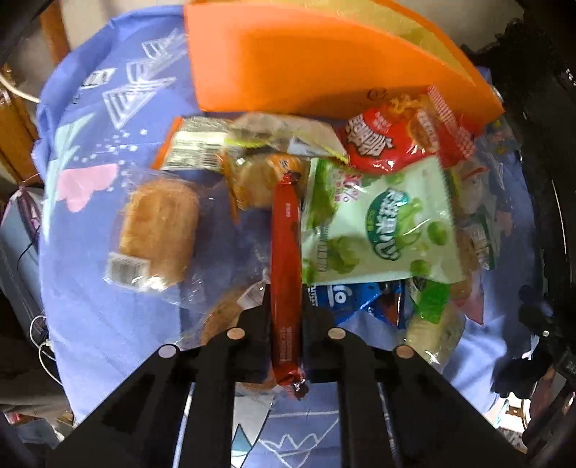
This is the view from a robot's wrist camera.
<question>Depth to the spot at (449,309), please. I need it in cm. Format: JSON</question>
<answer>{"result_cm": 14.5}</answer>
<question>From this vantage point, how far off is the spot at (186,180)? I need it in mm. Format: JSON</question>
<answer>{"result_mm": 165}</answer>
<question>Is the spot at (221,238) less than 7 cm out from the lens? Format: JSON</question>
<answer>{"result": false}</answer>
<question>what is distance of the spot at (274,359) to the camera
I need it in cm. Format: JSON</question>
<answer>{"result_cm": 8.3}</answer>
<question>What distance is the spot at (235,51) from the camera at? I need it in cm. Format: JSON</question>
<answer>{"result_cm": 11.3}</answer>
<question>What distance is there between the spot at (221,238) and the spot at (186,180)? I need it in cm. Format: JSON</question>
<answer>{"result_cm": 5.8}</answer>
